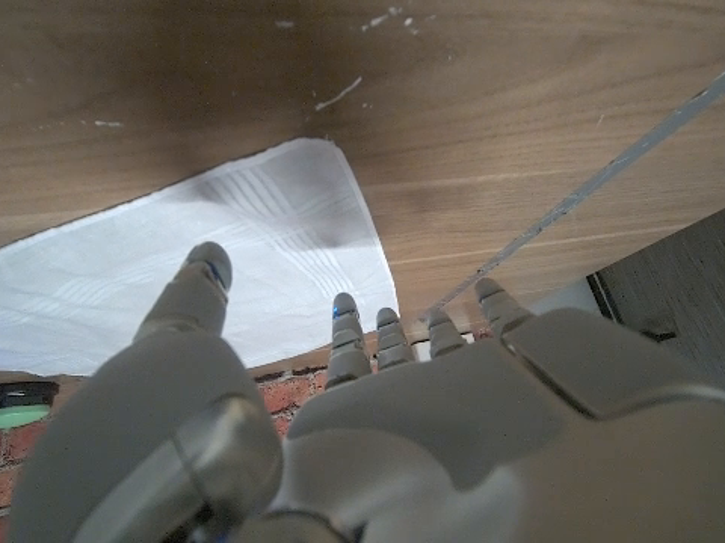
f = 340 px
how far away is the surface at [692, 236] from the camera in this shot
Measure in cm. 135.5 cm
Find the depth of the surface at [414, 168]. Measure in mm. 177 mm
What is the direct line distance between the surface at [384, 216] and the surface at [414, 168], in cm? 4.4 cm
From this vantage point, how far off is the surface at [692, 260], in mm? 1359 mm
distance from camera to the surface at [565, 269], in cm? 44.0 cm
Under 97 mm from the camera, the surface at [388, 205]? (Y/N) N
